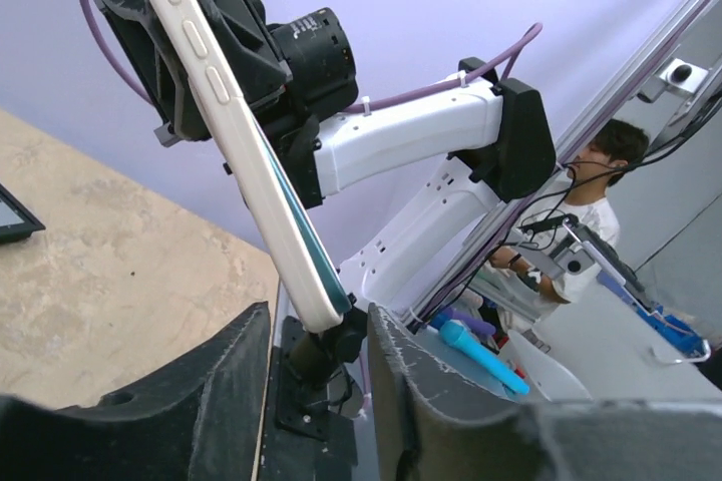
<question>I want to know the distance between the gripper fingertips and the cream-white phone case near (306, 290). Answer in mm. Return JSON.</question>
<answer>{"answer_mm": 20}</answer>
